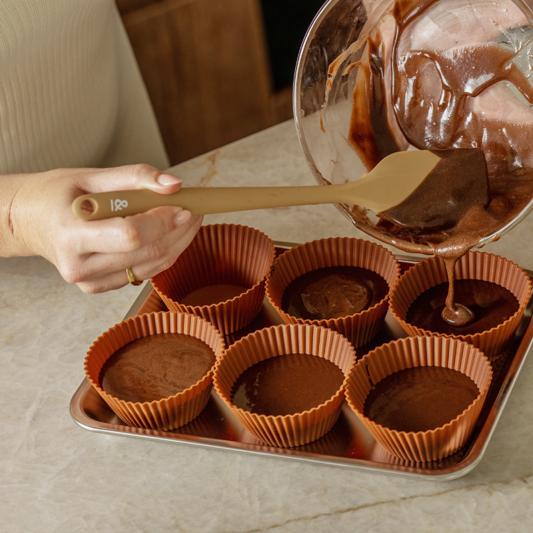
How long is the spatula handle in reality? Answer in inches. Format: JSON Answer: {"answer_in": 6.8}
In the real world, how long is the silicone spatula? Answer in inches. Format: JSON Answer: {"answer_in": 10.8}
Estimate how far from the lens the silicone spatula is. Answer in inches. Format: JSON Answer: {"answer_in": 25.7}
